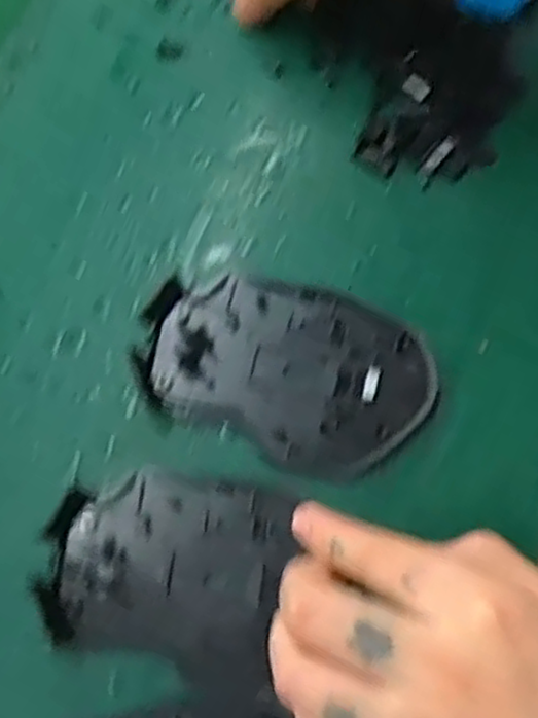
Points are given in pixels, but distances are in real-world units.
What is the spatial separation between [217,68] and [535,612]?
0.279 m

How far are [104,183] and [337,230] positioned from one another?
0.104m

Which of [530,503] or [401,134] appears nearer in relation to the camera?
[530,503]

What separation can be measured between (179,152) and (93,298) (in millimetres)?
80

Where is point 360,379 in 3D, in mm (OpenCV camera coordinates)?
(37, 8, 311)

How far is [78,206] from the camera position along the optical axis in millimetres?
350

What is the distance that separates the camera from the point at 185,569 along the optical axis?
289 mm

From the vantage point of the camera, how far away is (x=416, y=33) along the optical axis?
36.3 centimetres

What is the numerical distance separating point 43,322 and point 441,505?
17.8 centimetres

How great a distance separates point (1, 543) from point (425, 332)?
0.607 ft

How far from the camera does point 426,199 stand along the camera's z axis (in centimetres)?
34.3

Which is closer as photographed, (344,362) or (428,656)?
(428,656)

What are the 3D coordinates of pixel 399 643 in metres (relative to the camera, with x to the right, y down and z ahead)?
(0.038, 0.084, 0.224)

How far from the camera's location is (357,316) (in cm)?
32.2

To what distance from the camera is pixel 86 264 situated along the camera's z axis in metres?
0.340

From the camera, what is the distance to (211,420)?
31.1 centimetres

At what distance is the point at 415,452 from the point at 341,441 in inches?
1.14

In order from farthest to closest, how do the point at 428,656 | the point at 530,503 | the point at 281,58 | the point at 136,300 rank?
the point at 281,58, the point at 136,300, the point at 530,503, the point at 428,656

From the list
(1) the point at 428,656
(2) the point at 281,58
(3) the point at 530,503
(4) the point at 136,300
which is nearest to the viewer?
(1) the point at 428,656

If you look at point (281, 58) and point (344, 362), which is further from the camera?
point (281, 58)

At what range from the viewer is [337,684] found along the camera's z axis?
8.92 inches

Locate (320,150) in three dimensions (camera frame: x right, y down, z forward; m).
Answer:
(0.023, -0.092, 0.354)

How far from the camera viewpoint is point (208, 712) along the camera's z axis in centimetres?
26.7
